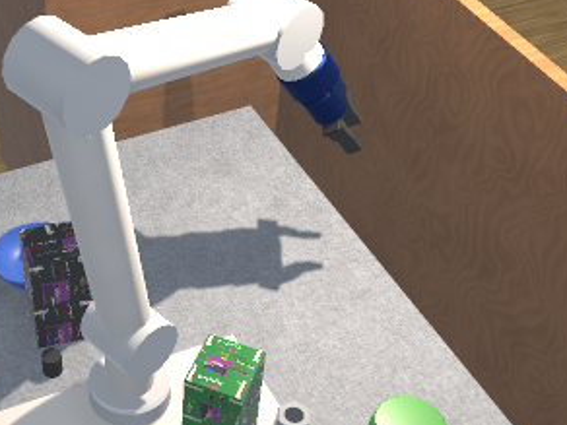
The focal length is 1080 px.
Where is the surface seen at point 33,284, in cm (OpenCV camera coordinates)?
(-31.0, 8.9, 132.7)

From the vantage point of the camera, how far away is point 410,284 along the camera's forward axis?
165.2 cm

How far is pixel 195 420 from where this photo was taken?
3.892 ft

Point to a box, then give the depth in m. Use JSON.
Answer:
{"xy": [55, 282], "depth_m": 1.339}

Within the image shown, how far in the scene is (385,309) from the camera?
4.999 feet

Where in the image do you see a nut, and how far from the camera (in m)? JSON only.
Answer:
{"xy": [294, 412], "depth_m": 1.364}

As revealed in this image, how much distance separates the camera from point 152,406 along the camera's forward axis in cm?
131.8

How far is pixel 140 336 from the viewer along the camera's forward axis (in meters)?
1.233

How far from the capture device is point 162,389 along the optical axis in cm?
133.8

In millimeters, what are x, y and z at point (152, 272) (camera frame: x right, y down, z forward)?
(-184, 85, 1535)

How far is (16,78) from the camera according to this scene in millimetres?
951

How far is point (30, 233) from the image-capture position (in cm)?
134.3

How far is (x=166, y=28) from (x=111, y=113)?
0.468ft

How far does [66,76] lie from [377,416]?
55.6cm
